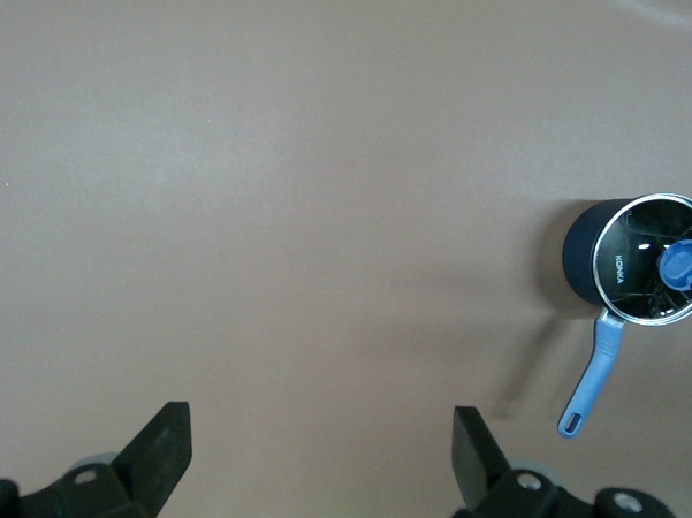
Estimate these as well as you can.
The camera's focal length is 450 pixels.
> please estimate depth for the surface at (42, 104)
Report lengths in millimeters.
592mm
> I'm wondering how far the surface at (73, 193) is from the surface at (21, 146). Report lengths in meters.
0.088m
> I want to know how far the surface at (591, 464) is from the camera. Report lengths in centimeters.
69.1cm
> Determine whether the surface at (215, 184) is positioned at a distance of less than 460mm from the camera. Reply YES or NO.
NO
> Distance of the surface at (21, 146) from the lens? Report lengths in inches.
23.5in
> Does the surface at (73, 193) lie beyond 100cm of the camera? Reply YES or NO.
NO
